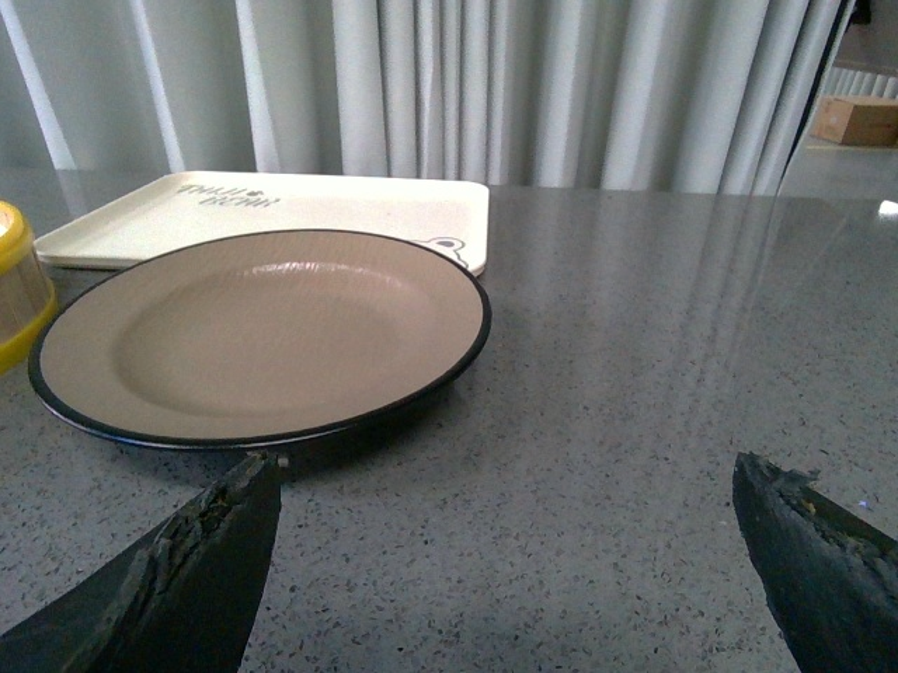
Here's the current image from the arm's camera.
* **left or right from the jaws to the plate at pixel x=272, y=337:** left
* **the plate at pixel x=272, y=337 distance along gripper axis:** 8.2 inches
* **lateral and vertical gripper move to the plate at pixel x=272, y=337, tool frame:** 4.4 inches to the left, 3.6 inches down
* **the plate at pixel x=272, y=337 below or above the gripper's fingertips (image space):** above
